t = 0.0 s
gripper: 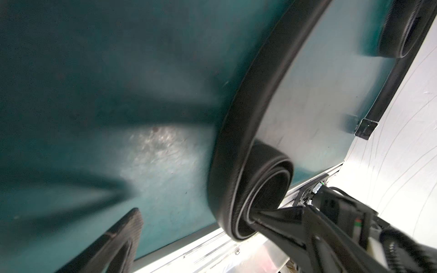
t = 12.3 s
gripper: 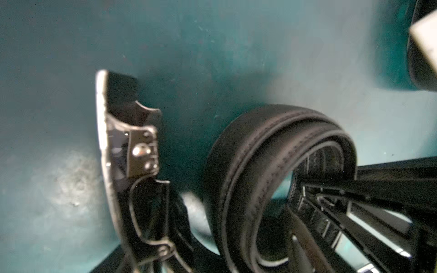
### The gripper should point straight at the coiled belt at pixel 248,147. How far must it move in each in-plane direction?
1.5 cm right, 4.9 cm up.

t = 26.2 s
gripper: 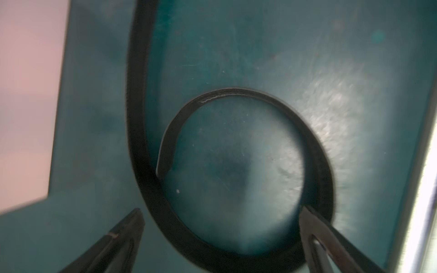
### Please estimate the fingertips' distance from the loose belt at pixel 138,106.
15.7 cm.

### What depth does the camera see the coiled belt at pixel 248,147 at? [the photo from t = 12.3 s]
7.4 cm.

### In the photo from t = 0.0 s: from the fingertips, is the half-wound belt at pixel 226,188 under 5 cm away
Yes.

